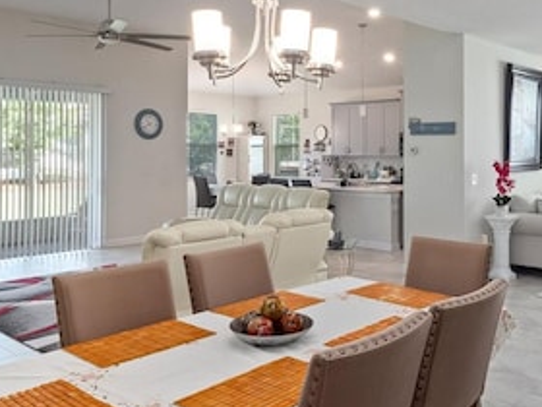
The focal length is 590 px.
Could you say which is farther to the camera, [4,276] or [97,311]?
[4,276]

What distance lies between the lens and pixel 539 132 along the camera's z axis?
7.12 m

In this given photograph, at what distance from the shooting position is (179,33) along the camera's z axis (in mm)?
7929

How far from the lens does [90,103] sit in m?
7.99

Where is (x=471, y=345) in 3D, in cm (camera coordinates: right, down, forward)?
(67, 47, 196)

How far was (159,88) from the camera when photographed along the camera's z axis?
333 inches

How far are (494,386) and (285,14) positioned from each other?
247cm

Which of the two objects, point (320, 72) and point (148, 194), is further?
point (148, 194)

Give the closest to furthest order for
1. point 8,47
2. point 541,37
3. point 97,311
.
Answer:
point 97,311
point 541,37
point 8,47

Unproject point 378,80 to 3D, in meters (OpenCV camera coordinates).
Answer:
(2.08, -2.39, 11.12)

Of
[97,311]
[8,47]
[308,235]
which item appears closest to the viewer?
[97,311]

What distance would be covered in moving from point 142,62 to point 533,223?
215 inches

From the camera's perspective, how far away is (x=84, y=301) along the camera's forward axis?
2.47m

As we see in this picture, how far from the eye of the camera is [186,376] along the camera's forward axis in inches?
76.1

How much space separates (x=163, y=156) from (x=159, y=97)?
806mm

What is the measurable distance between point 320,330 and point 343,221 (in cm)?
630

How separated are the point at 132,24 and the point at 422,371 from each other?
667 cm

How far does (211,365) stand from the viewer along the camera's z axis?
2013 millimetres

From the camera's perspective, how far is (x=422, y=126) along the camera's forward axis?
20.6ft

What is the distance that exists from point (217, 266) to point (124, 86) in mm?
5858

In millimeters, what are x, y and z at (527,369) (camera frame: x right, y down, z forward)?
(1625, 1044, 3661)

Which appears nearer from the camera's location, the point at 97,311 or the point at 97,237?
the point at 97,311

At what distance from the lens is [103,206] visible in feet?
26.7
